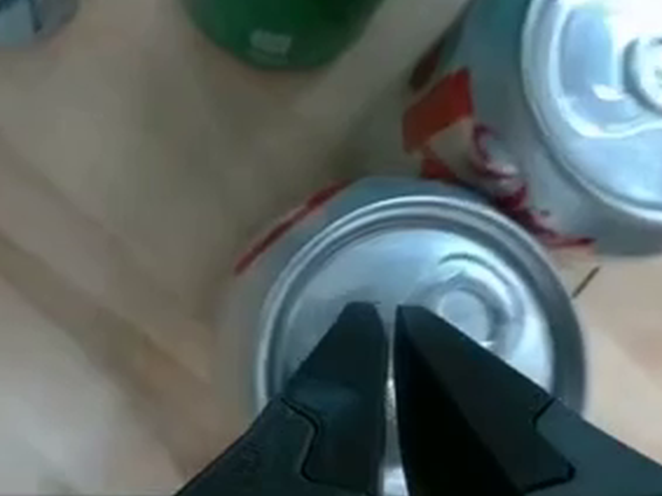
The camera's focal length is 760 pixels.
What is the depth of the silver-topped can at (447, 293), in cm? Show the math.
True size ≈ 5.5 cm
Opposite edges: (231, 298), (565, 291)
Size in pixels = √((565 − 231)² + (298 − 291)²) = 334 px
Depth = focal length × true size ÷ size in pixels = 760 × 5.5 ÷ 334 = 12.5 cm
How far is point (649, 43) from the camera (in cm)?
12.9
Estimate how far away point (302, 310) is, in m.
0.118
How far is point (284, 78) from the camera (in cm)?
24.1
